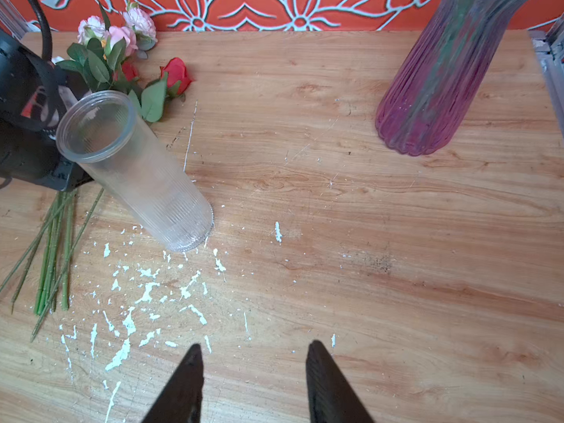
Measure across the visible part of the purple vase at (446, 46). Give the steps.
Real size ≈ 7.6 cm
Edges: (422, 31), (485, 72)
Size in pixels = √((485 - 422)² + (72 - 31)²) = 75 px
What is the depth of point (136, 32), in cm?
53.1
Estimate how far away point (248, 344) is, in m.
0.311
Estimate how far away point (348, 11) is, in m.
0.513
